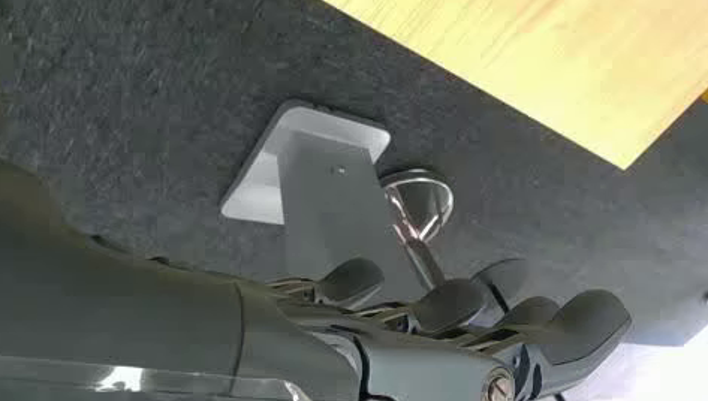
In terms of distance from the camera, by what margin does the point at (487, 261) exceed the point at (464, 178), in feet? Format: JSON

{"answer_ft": 1.3}

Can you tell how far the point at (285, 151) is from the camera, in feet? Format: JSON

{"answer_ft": 4.6}

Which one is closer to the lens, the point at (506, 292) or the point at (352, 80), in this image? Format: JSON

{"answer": "point at (352, 80)"}

